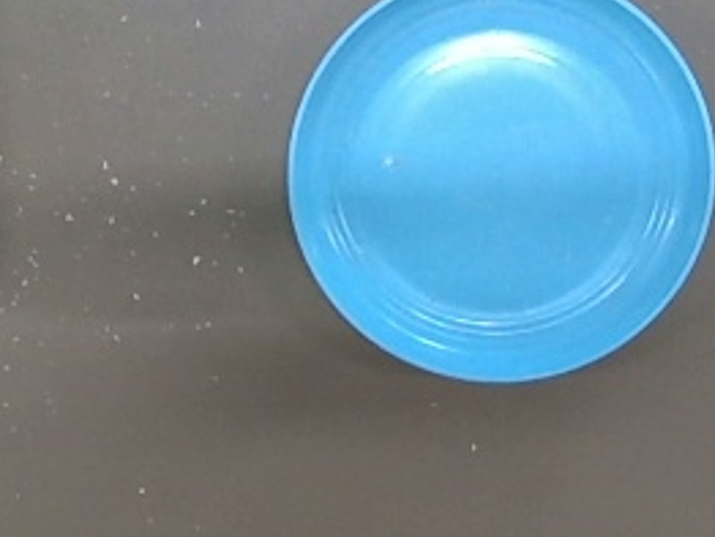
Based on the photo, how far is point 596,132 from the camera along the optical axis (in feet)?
1.648

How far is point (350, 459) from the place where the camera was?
55.5 centimetres

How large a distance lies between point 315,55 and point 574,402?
21.8 centimetres

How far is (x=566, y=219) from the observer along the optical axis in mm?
513

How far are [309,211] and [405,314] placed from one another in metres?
0.070

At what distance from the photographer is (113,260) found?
53.3 centimetres

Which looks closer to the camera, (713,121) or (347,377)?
(713,121)

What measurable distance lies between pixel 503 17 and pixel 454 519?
0.259m

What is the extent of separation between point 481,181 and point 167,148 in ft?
0.507

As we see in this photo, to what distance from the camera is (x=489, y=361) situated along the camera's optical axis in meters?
0.522

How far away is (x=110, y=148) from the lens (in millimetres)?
519

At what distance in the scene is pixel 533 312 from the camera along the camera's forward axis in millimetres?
523

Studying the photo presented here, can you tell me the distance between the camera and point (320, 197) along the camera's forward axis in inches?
19.95

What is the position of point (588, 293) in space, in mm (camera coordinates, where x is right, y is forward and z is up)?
(112, 519, -11)

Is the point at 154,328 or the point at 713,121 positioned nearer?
the point at 713,121

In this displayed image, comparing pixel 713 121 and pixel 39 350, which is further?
pixel 39 350

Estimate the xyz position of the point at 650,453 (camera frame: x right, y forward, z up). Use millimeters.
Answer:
(150, 549, -94)

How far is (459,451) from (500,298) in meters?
0.086

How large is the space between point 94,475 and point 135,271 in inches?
4.47

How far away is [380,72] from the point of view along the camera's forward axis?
494mm

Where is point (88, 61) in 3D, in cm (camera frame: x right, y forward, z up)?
(-13.1, 50.8, 10.1)
